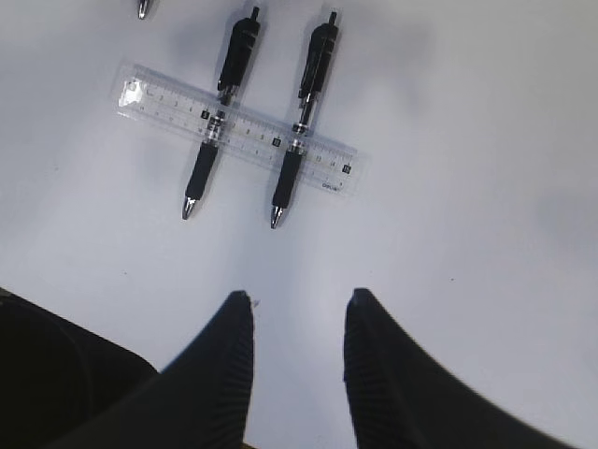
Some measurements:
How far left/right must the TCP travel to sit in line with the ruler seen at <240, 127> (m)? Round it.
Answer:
left by 0.03 m
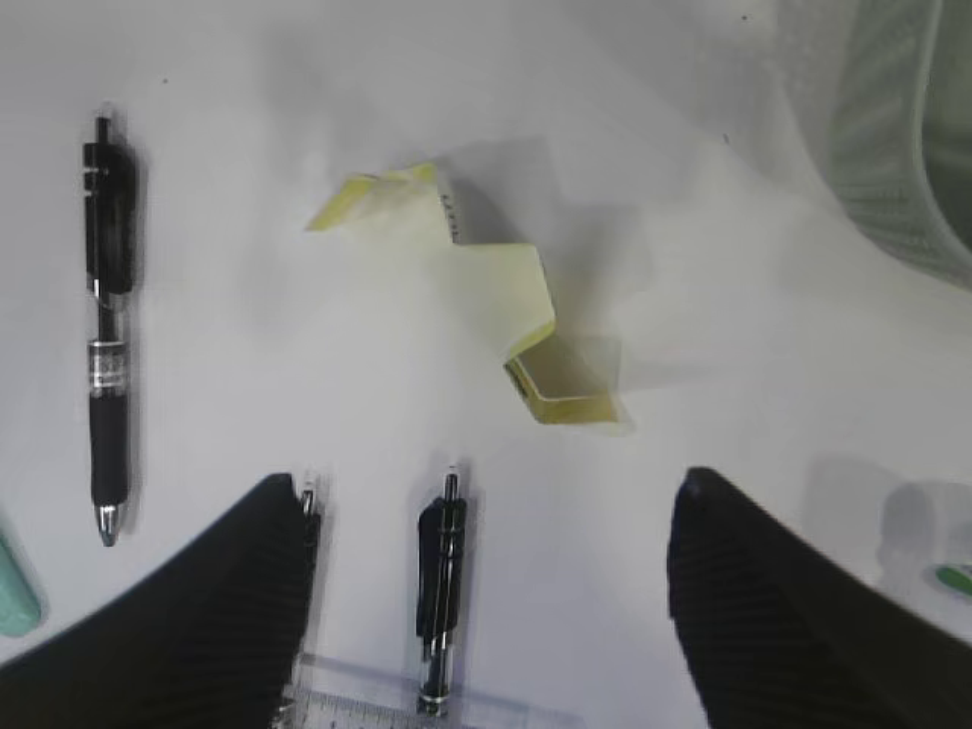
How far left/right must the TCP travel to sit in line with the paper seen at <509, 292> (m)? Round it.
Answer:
right by 0.01 m
